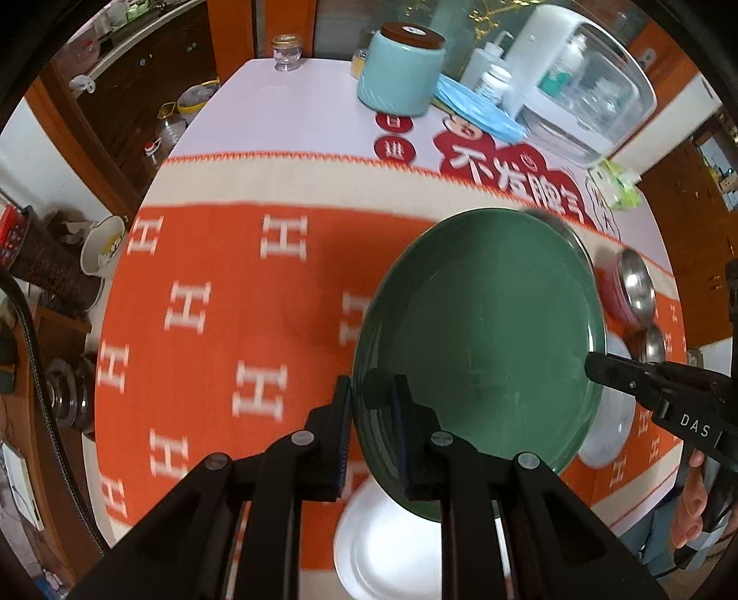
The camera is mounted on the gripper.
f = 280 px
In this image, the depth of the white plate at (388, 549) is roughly 20.2 cm.
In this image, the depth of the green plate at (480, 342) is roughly 14.3 cm.
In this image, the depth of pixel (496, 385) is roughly 14.5 cm.
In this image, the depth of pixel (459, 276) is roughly 13.9 cm.
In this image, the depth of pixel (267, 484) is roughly 5.8 cm.
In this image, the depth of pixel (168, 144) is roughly 89.9 cm.
